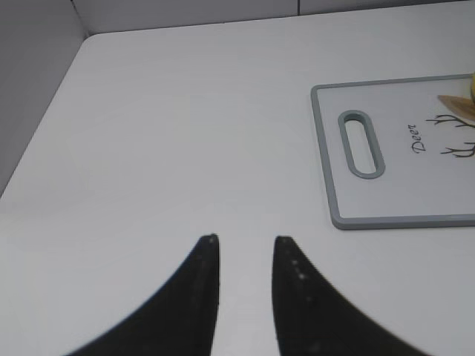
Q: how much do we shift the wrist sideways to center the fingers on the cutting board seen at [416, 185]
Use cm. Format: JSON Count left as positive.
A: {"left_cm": -18.6}
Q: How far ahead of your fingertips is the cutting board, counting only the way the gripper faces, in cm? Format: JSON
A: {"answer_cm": 26.2}
